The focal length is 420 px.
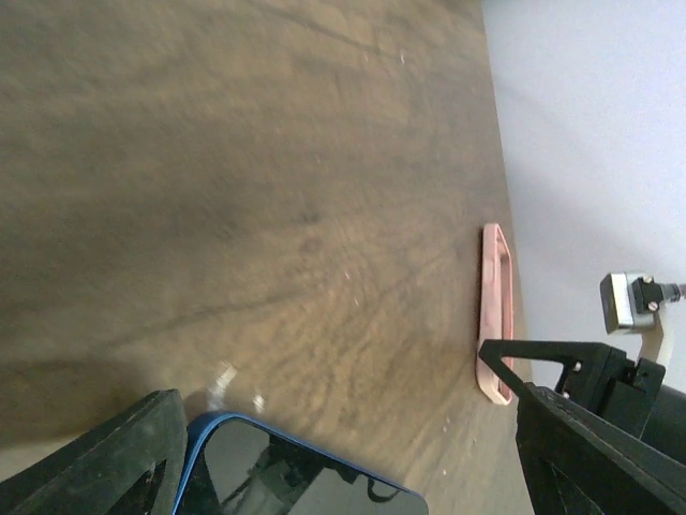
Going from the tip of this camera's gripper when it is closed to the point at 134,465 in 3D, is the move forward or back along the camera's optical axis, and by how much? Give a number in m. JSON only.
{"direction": "back", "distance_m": 0.021}

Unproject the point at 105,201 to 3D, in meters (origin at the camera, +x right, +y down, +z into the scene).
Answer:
(-0.052, -0.013, 0.090)

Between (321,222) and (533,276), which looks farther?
(533,276)

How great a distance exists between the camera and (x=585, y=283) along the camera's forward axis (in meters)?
0.557

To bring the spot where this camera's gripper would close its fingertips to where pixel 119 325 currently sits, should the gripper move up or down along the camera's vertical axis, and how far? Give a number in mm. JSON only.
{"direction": "up", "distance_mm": 21}

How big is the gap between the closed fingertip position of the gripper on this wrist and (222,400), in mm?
38

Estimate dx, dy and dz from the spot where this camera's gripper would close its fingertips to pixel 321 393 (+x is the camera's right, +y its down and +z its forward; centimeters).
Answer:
(-1.0, 1.2, 5.5)

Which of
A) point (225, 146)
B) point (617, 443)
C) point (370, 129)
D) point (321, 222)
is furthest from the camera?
point (370, 129)

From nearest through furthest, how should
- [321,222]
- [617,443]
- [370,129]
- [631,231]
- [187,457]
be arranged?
[617,443], [187,457], [321,222], [370,129], [631,231]

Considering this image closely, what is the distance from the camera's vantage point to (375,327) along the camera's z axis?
191mm

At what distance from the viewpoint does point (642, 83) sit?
483mm

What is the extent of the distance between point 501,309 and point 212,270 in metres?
0.324

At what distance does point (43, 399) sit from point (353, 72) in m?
0.173

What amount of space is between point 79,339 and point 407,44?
25.0 cm

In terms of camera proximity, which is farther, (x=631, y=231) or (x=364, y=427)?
(x=631, y=231)

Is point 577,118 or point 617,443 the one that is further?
point 577,118

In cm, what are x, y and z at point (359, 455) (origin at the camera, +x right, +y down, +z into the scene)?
(0.5, 7.8, 16.9)

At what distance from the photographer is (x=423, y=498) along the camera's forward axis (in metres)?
0.221

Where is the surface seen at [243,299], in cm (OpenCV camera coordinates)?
(-3.0, 1.1, 12.2)

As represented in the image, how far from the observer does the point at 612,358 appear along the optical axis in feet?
0.873

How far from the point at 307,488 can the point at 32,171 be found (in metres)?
0.118

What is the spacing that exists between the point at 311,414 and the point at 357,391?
0.106 ft

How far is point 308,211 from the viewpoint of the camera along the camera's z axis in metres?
0.153

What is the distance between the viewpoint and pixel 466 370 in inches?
12.07

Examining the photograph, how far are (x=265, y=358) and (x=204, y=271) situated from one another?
1.35 inches

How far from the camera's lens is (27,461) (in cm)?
7.4

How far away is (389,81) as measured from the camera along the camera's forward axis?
0.230m
